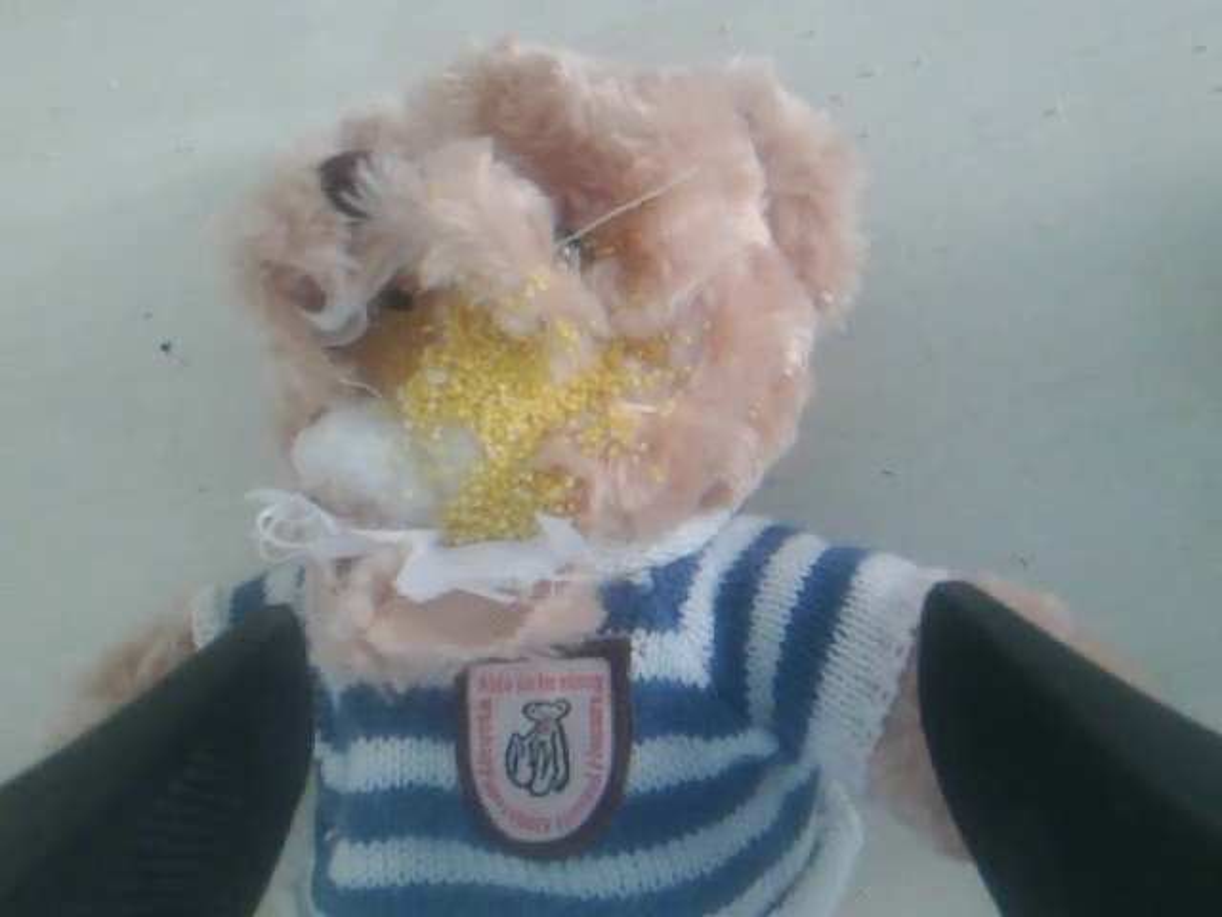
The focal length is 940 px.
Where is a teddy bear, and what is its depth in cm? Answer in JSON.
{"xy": [541, 291], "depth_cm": 15.3}
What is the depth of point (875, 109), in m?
0.25
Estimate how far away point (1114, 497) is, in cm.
25.3
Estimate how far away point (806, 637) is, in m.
0.17
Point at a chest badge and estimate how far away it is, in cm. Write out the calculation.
Pixel: (545, 730)
Endpoints: (542, 659), (547, 856)
Apparent size = √((547 − 542)² + (856 − 659)²) = 197 px
Real size ≈ 3.4 cm
Distance = focal length × real size ÷ apparent size = 940 × 3.4 ÷ 197 = 16.2 cm
